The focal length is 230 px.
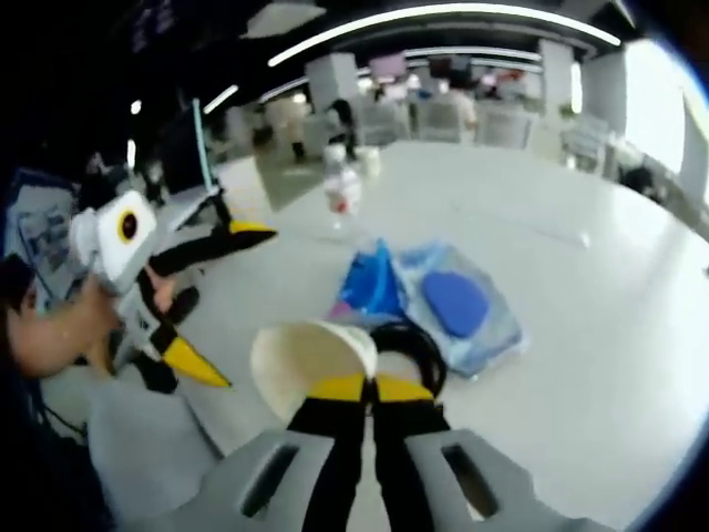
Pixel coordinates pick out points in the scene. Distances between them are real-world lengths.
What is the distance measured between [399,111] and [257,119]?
3.844m

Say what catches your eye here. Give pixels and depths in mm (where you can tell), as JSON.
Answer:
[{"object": "red label", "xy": [341, 205], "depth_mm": 384}, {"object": "black ring", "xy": [419, 346]}, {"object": "blue box", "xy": [369, 283], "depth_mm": 322}, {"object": "white paper cup", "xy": [301, 360], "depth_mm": 123}]

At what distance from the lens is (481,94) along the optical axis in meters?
3.466

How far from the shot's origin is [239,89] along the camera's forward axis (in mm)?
3711

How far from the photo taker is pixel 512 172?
587 millimetres

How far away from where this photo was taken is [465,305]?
271 millimetres

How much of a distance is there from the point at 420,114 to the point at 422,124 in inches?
4.50

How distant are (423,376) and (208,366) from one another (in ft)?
0.667

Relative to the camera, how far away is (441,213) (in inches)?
18.30

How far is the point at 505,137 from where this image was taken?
1.230 metres

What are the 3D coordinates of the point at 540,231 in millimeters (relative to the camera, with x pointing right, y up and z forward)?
(347, 78, 369)

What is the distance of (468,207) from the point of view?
0.465 meters

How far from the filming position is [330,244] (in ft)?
1.475

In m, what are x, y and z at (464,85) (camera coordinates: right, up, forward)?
(1.290, 2.384, 2.143)

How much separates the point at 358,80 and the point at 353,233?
558.2 cm

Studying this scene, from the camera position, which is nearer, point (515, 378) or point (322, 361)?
point (322, 361)

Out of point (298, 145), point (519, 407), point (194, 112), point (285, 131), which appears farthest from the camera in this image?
point (285, 131)

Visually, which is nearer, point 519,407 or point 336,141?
point 519,407
